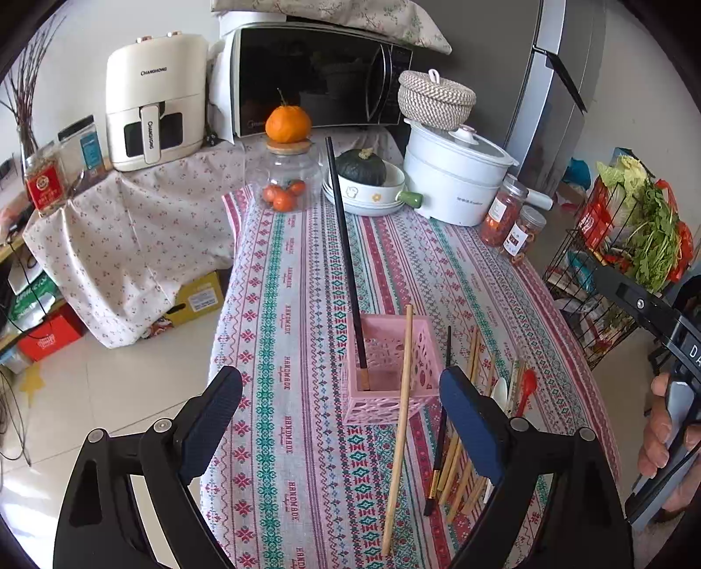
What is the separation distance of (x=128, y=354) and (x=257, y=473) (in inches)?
24.15

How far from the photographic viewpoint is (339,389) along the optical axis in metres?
0.29

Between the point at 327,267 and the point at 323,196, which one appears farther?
the point at 323,196

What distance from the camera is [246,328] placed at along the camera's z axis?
319mm

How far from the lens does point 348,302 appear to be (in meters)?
0.37

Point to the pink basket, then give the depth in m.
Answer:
[386, 372], 0.298 m

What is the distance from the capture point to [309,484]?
0.21m

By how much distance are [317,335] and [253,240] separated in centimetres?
20.9

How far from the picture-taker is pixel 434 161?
1.460 ft

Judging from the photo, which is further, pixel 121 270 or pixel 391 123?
pixel 391 123

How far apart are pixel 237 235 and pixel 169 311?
0.27 metres

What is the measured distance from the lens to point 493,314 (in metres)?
0.39

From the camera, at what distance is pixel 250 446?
22.9 centimetres

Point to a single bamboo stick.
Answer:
[400, 430]

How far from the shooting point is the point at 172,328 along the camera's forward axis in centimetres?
63.4

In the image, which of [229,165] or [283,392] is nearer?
[283,392]

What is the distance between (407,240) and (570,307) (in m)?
0.48

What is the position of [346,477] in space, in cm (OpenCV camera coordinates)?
(0.4, 17.9, 22.1)

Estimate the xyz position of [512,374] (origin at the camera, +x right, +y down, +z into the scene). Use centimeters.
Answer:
(23.6, 10.9, 30.8)
